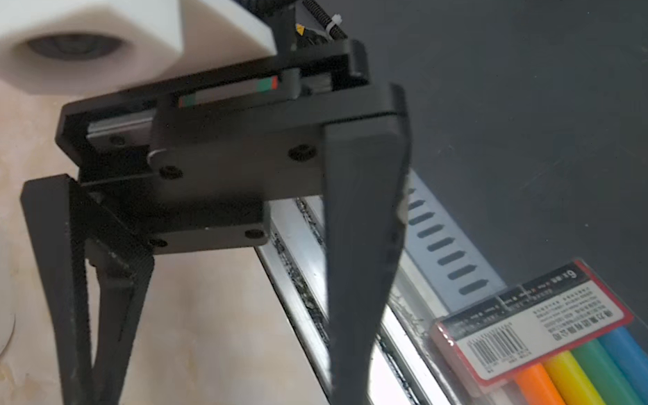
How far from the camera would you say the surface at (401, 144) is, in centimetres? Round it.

12

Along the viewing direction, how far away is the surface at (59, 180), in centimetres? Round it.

13

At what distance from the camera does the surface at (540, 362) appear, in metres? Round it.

0.30

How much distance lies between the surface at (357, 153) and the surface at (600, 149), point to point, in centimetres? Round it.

33

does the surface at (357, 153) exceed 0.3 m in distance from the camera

no

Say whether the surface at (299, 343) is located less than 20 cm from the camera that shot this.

no

